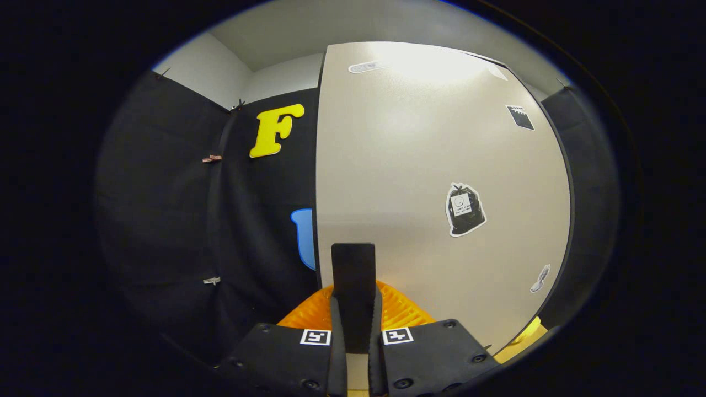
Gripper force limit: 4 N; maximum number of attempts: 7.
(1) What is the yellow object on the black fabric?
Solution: It is a letter F.
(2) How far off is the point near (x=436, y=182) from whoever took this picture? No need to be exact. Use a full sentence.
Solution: The distance from the camera to the point near (x=436, y=182) is 148 mm.
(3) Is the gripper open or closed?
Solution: The gripper appears to be closed.
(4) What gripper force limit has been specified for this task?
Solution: 4 N
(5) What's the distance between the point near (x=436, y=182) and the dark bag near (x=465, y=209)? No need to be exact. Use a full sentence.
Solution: The segment joining the point near (x=436, y=182) and the dark bag near (x=465, y=209) has a length of 42 mm.
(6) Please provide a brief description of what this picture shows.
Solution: A wide-angle view from a gripper shows a large beige panel bearing several stickers, beside black curtains with a yellow letter F and a partly hidden blue shape.
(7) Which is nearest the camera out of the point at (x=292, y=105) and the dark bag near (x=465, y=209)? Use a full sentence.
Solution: Weighing the point at (x=292, y=105) against the dark bag near (x=465, y=209) for camera distance, the nearer is the dark bag near (x=465, y=209).
